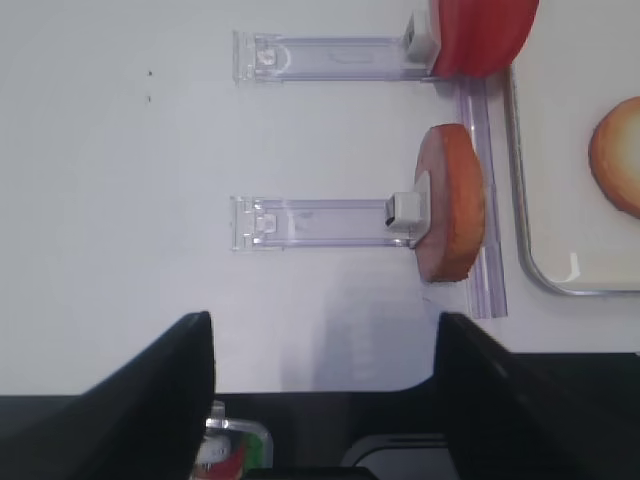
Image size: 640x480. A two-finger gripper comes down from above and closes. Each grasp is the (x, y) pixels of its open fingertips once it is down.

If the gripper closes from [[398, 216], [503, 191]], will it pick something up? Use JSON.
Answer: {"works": true}

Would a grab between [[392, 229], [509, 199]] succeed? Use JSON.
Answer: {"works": true}

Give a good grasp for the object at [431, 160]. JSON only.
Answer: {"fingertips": [[406, 182], [489, 177]]}

